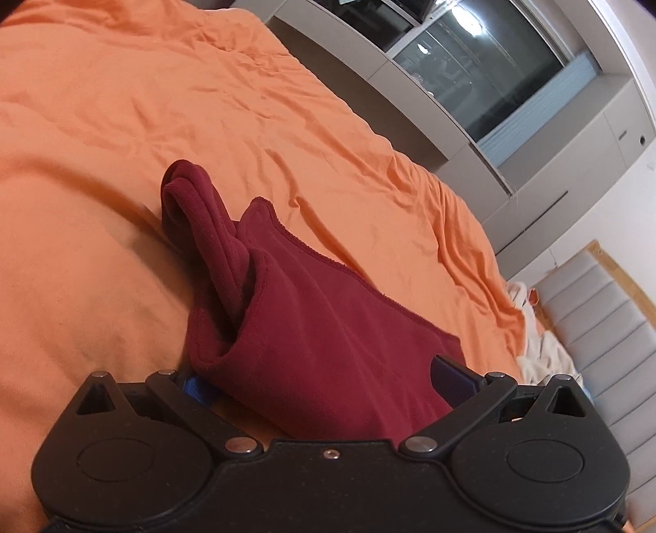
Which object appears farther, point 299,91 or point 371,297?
point 299,91

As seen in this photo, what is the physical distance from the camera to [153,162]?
26.5 centimetres

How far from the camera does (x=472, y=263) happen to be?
35.32 inches

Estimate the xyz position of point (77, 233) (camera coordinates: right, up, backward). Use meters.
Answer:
(-0.110, 0.021, -0.096)

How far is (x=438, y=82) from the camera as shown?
6.813ft

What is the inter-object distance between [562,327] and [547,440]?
5.218 ft

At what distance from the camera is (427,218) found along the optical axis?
0.88 m

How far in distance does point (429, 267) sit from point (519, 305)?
565mm

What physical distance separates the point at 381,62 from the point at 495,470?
184.5 cm

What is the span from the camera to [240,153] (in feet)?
1.35

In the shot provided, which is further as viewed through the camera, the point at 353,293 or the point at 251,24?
the point at 251,24

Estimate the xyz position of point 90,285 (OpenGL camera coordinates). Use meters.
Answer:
(-0.094, -0.001, -0.092)

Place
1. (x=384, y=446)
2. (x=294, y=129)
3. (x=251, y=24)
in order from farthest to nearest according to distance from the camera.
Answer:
(x=251, y=24), (x=294, y=129), (x=384, y=446)

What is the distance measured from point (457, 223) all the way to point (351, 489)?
963 mm

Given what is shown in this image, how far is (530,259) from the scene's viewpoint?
193.6cm

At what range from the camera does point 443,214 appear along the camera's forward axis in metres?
0.90

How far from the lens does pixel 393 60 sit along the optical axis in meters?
1.38
